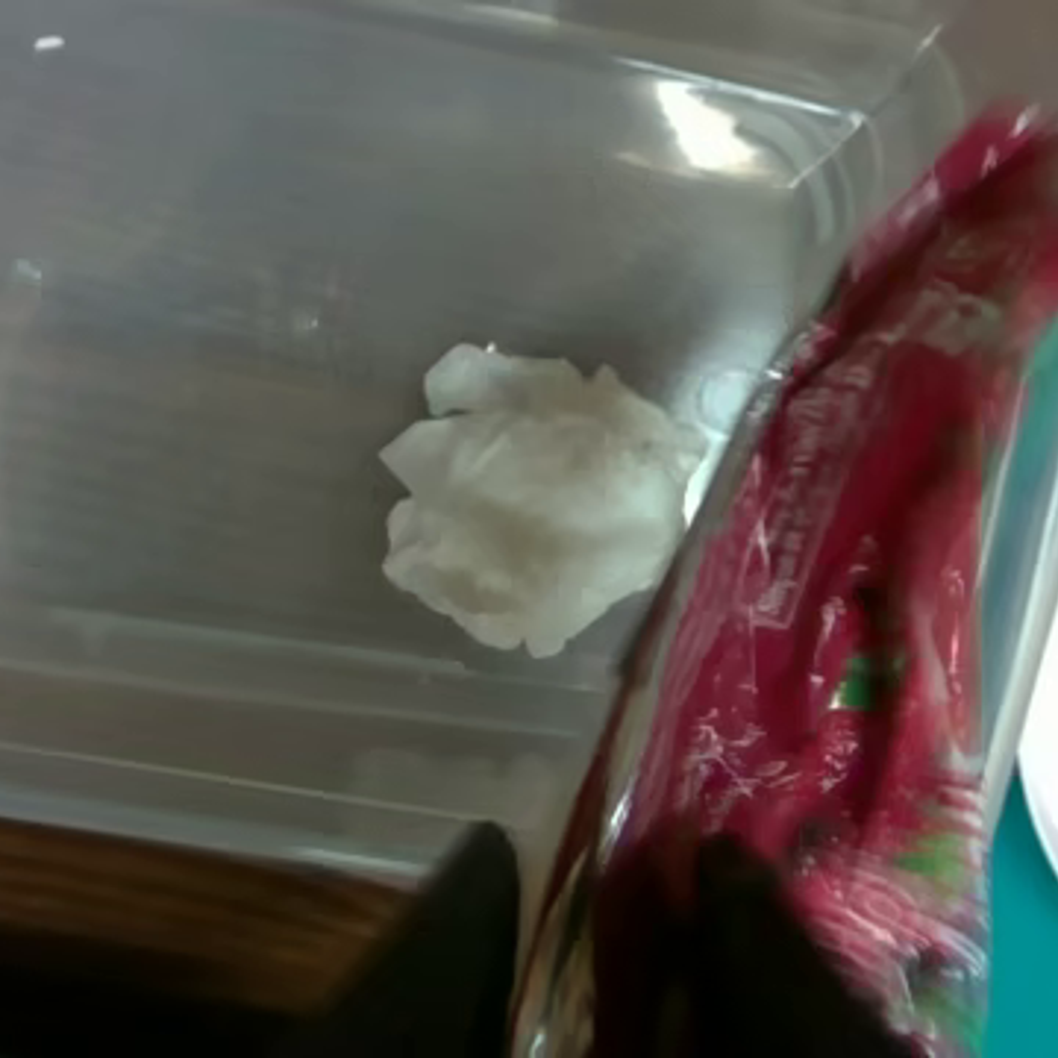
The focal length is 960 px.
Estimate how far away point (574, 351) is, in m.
0.25
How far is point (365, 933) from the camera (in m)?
0.26
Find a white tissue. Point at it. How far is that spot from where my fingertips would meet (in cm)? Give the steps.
Where the fingertips would meet: at (597, 870), depth ~ 9.5 cm
White tissue: at (536, 524), depth ~ 21.5 cm
Ahead = object depth - fingertip depth = 21.5 - 9.5 = 12.0 cm
Right of the fingertips ~ -1.5 cm
Down from the fingertips ~ -3.6 cm
Distance = sqrt(ahead**2 + right**2 + down**2) = sqrt(12.0**2 + (-1.5)**2 + (-3.6)**2) = 12.6 cm
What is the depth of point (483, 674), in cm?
25.4
